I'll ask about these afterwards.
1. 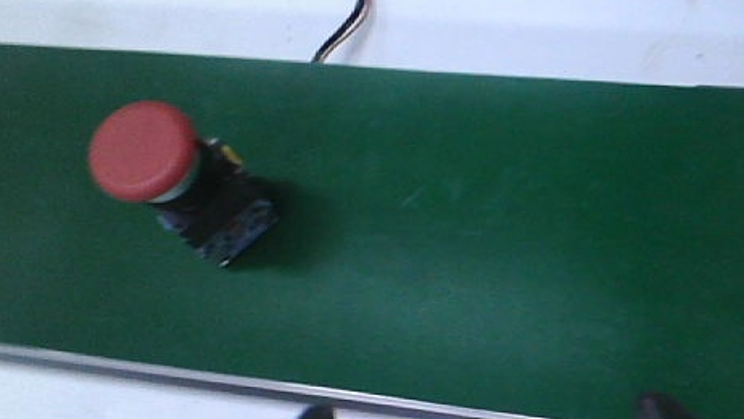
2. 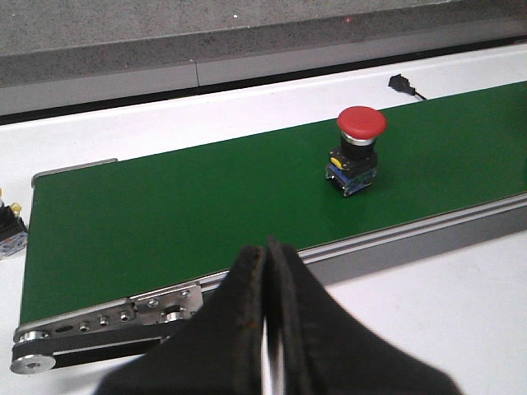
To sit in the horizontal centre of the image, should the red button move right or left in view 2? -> left
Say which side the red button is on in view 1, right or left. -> left
